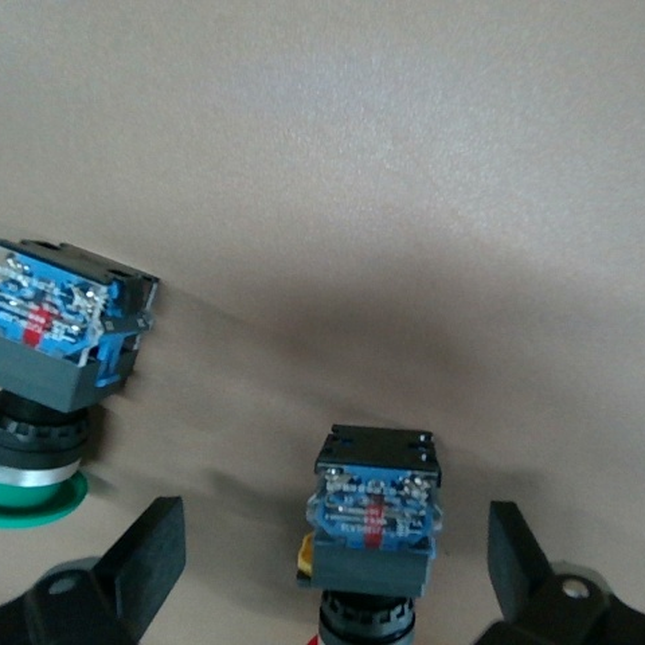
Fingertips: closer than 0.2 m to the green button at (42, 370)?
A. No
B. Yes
B
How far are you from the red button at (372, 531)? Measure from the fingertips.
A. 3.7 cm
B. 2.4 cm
B
